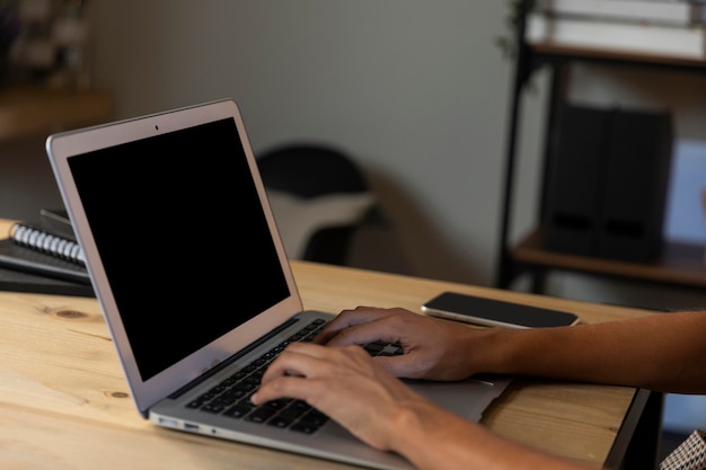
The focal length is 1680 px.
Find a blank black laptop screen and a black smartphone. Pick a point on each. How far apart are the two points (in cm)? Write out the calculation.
Blank black laptop screen: at (179, 238), depth ≈ 137.4 cm
Black smartphone: at (495, 312), depth ≈ 157.9 cm
Offset across the image ≈ 28.5 cm
Depth offset = 157.9 − 137.4 = 20.5 cm
Total distance = √(offset across the image² + depth offset²) = √(28.5² + 20.5²) = 35.1 cm
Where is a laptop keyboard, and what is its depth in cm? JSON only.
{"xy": [274, 409], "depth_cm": 127.5}
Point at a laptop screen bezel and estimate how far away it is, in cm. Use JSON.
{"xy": [96, 266], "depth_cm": 126.0}
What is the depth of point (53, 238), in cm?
162.5
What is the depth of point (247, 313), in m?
1.437
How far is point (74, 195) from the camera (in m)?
1.260
